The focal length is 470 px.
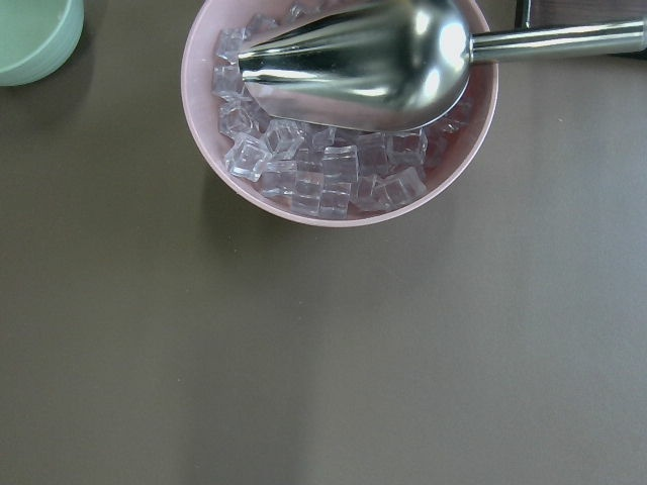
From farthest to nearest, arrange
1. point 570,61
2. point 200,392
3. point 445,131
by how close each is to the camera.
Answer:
point 570,61, point 200,392, point 445,131

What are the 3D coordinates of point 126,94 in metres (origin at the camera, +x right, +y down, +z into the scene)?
(-0.169, -0.125, 0.399)

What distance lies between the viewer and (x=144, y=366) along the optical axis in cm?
36.3

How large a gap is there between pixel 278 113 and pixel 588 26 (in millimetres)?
194

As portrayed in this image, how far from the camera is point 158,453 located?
353 millimetres

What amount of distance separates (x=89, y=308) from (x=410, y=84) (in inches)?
11.62

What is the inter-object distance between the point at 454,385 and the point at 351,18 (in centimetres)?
26.8

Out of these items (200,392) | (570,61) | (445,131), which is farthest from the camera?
(570,61)

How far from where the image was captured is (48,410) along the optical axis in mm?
360

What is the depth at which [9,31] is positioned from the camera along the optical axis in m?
0.400

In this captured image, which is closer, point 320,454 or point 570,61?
point 320,454

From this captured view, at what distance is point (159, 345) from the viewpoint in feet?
1.199

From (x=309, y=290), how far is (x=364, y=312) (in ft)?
0.152

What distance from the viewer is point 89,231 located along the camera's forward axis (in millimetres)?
381

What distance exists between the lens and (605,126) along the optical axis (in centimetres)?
38.4

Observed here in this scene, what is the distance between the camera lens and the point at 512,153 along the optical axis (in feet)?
1.255

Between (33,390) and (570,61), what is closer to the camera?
(33,390)

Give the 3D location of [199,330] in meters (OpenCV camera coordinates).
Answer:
(-0.098, 0.071, 0.367)

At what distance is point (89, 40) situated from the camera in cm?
40.8

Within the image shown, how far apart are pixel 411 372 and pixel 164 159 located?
0.264 meters

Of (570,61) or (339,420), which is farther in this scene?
(570,61)

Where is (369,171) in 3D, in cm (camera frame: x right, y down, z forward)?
(3.1, -4.9, 32.7)

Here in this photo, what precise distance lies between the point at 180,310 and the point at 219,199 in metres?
0.094
